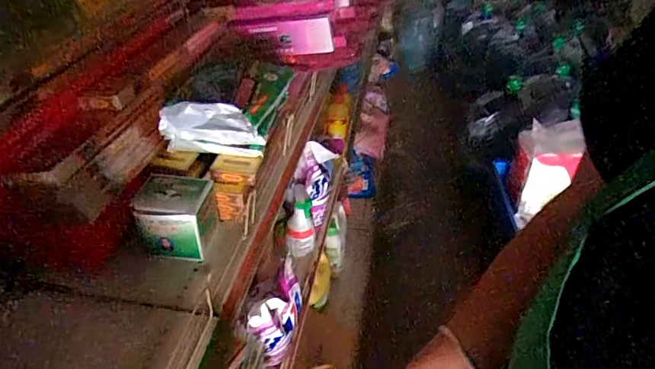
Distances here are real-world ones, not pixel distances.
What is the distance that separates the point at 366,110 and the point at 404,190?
36.9 centimetres

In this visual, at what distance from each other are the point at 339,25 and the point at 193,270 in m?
0.561

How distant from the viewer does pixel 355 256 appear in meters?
1.562

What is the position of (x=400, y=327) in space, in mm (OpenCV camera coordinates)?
(241, 468, 1480)

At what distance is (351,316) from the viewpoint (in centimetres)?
144.7

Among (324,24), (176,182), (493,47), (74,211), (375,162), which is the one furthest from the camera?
(493,47)

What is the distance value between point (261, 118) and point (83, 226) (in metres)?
0.252

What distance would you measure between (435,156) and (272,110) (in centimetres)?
141.3

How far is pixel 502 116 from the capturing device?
6.108 ft

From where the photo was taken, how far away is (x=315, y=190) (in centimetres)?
109.9

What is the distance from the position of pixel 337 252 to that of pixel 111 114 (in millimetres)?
910

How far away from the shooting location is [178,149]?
0.635 metres

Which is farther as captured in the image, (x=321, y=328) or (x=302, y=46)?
(x=321, y=328)

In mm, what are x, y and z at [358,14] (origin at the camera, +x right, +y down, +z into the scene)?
(62, -342, 911)

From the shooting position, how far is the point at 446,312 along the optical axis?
150.9 centimetres

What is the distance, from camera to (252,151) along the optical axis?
0.629m

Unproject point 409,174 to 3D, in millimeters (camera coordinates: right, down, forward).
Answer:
(341, -43, 1880)

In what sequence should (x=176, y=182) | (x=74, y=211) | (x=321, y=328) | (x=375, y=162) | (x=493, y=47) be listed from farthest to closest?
1. (x=493, y=47)
2. (x=375, y=162)
3. (x=321, y=328)
4. (x=176, y=182)
5. (x=74, y=211)

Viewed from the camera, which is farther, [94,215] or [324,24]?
[324,24]

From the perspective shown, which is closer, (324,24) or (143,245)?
(143,245)

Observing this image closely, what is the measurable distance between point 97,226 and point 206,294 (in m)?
0.157

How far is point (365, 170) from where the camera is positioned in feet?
5.689

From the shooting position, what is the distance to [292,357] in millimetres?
903
